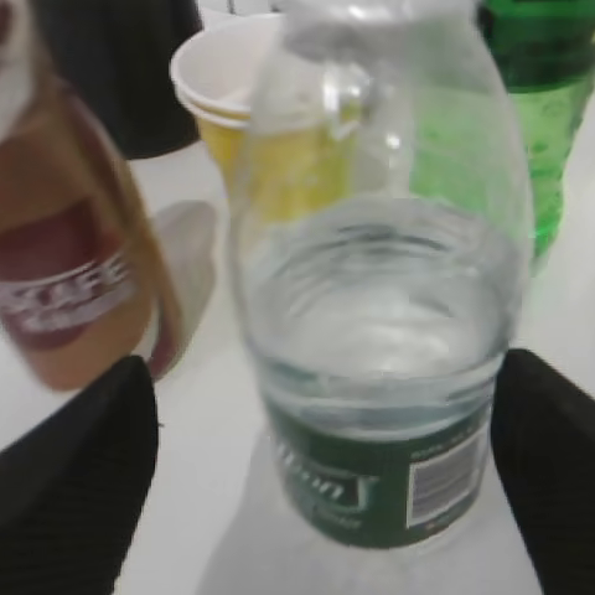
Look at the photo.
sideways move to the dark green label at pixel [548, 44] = 6.1 cm to the right
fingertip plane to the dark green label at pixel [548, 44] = 7.4 cm
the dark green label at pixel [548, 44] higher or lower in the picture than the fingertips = higher
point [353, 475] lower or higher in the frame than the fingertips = lower
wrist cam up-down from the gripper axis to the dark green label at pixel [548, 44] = 6.2 cm up
